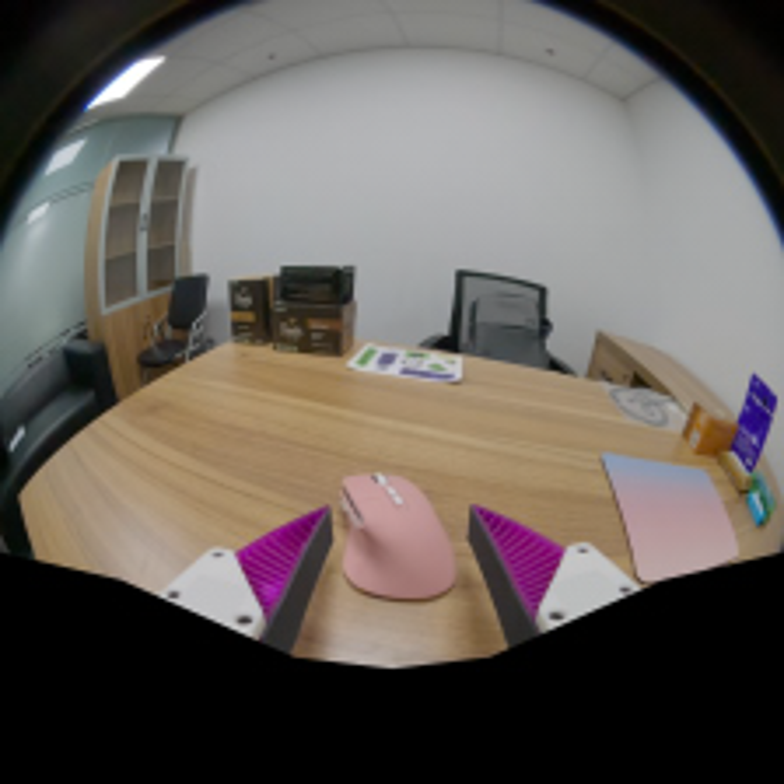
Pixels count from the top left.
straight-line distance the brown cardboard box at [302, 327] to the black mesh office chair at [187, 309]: 180.0 cm.
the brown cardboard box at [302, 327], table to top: 9.3 cm.
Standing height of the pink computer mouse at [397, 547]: 4.5 cm.
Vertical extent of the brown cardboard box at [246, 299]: 14.3 cm.
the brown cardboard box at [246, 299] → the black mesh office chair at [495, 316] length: 89.6 cm.
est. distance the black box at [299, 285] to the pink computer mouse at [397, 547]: 49.6 cm.
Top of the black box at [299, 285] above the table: 16.3 cm.
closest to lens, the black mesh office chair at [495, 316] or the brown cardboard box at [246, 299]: The brown cardboard box.
